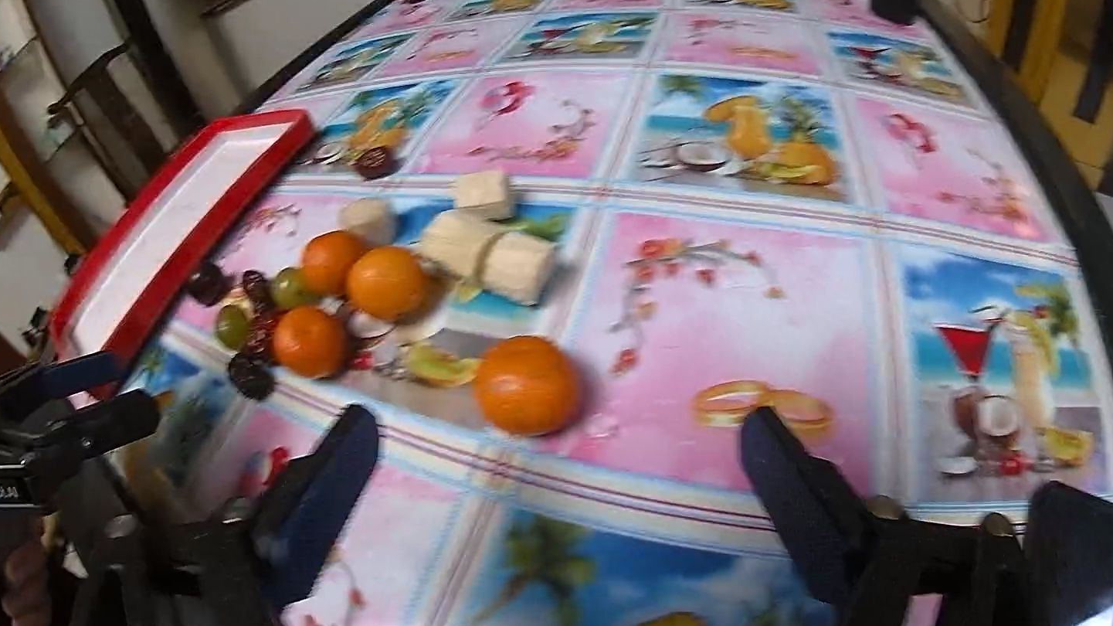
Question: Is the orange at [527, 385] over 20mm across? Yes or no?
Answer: Yes

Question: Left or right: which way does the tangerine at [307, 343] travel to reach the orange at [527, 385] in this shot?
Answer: right

